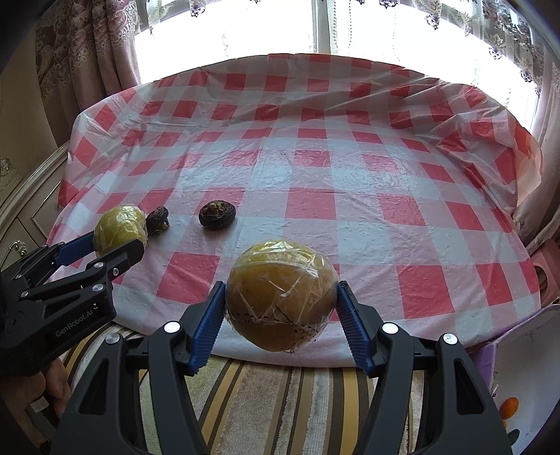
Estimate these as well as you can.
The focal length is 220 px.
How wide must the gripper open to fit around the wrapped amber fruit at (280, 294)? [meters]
0.055 meters

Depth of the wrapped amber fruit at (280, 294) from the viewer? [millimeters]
93 millimeters

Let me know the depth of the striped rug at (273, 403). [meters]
0.107 meters

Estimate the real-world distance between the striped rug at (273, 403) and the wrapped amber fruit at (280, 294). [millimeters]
83 millimeters

